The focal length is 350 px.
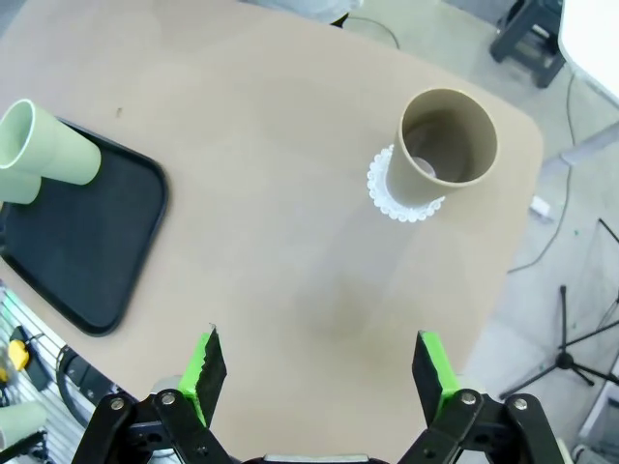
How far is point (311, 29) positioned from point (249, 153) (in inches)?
8.18

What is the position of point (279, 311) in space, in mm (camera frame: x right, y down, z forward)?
(-39, 83, 412)

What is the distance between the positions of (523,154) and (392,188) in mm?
207

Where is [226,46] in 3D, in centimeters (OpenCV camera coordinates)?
(-12.4, -28.4, 44.5)

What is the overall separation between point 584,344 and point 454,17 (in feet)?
5.430

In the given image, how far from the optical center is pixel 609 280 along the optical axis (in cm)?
120.4

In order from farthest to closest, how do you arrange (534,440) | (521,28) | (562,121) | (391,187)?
(562,121), (521,28), (391,187), (534,440)

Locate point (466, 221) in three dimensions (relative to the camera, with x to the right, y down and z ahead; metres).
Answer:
(0.191, -0.025, 0.404)

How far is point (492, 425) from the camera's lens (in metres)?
0.081

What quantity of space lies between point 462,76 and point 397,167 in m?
1.357

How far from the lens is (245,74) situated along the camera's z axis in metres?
0.439

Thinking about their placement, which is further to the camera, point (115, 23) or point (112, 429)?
point (115, 23)

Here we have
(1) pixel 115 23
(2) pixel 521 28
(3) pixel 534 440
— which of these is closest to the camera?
(3) pixel 534 440

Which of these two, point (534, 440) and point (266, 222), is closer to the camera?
point (534, 440)

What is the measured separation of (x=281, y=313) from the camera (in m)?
0.412

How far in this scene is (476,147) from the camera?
0.950ft

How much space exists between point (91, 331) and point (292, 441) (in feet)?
1.027

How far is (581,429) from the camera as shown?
45.37 inches

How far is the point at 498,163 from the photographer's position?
40.5 cm

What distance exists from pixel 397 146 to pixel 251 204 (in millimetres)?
213

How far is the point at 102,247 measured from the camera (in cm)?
43.0

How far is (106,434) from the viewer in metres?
0.072
